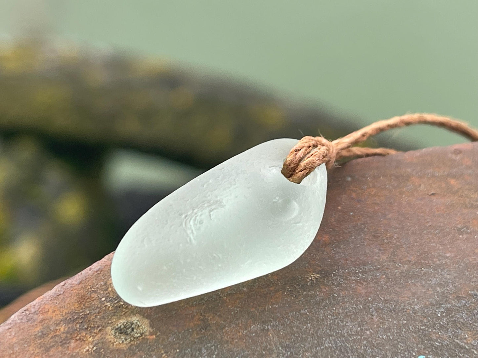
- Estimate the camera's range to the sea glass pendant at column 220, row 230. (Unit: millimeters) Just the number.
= 59
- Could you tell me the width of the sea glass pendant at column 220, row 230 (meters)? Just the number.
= 0.013
